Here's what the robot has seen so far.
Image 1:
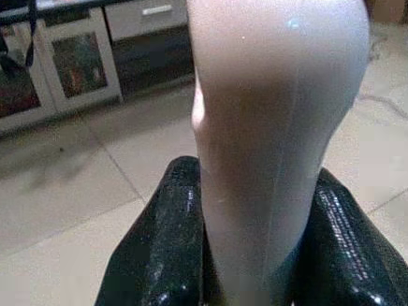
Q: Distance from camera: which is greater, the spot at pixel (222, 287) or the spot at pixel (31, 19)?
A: the spot at pixel (31, 19)
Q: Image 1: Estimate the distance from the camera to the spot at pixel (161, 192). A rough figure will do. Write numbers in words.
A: seven centimetres
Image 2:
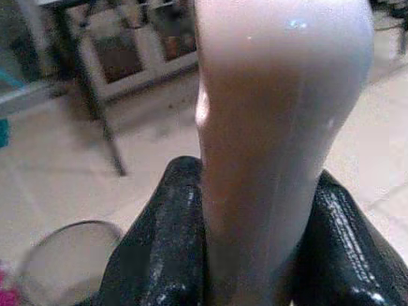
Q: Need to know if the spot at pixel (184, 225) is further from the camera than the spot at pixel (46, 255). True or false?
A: false
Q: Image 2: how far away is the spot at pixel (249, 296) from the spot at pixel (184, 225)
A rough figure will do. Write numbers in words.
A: two centimetres
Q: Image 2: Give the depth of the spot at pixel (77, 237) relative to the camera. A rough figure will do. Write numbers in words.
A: eighty-eight centimetres
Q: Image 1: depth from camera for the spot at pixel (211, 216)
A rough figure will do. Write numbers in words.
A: six centimetres
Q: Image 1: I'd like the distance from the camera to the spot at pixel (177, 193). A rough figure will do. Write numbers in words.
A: seven centimetres
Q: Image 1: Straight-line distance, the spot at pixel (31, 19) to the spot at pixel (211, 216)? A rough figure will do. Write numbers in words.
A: one hundred five centimetres
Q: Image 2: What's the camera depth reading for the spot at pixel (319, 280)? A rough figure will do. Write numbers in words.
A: six centimetres
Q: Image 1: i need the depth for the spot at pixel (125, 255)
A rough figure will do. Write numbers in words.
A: six centimetres
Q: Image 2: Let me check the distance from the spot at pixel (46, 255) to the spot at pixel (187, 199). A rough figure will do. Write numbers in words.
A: ninety centimetres
